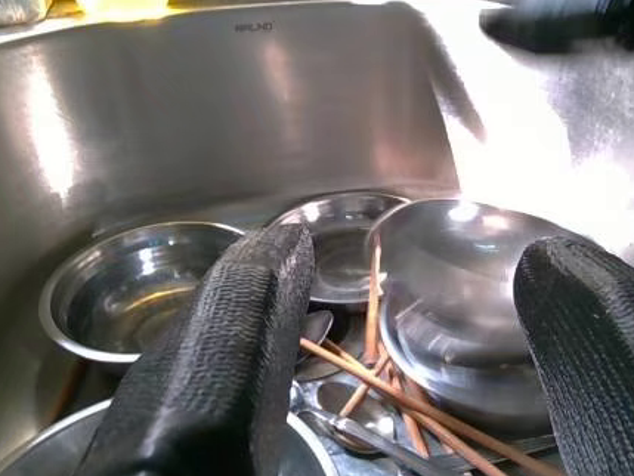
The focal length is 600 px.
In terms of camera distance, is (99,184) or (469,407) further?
(99,184)

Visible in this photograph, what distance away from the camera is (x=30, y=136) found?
0.452 m

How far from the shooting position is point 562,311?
3.18 inches

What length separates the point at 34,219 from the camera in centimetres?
46.5

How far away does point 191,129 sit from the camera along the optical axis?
522 millimetres

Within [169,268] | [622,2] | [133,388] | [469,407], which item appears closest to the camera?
[133,388]

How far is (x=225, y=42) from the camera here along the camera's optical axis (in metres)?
0.497

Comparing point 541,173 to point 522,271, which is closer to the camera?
point 522,271

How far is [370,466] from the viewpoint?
0.357 meters

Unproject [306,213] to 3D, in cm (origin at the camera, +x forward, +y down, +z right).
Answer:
(53.8, -2.2, -0.8)

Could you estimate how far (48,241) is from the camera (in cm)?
47.7

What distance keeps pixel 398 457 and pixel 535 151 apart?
0.833 feet

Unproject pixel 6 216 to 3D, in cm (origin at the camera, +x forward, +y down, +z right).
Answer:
(44.2, -1.6, -21.6)

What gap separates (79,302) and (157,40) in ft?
0.691

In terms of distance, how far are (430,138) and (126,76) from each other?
0.856ft

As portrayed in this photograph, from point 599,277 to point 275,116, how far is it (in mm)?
475

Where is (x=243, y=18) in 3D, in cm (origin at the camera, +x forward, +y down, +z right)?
(49.1, -18.2, -6.0)

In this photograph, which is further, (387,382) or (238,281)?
(387,382)

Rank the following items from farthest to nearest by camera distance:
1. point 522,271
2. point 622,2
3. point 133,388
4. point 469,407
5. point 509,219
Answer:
point 509,219
point 469,407
point 622,2
point 522,271
point 133,388

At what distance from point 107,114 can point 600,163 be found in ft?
1.238

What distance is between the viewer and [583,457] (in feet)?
0.239

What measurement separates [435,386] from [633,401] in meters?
0.317

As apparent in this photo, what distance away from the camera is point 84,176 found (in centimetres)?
49.3
